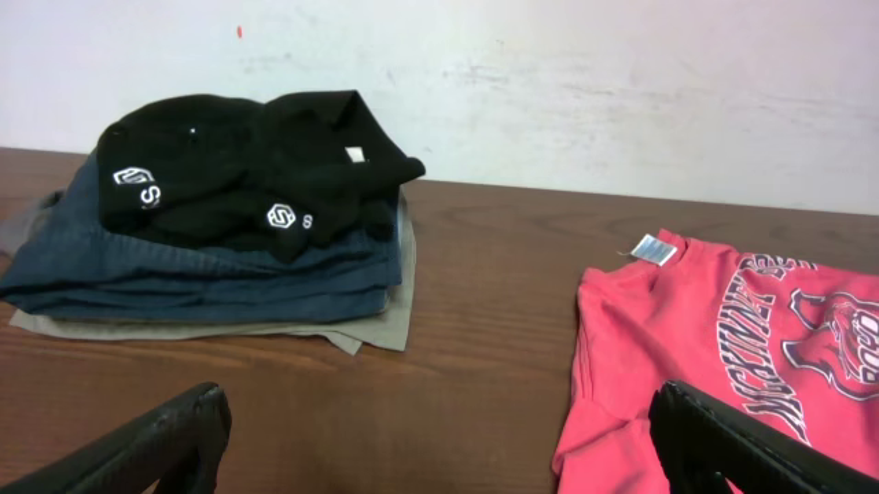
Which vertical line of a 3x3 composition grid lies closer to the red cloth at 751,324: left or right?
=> right
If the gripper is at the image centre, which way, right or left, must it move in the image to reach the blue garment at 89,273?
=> left
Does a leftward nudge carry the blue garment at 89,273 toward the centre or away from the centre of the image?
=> away from the centre
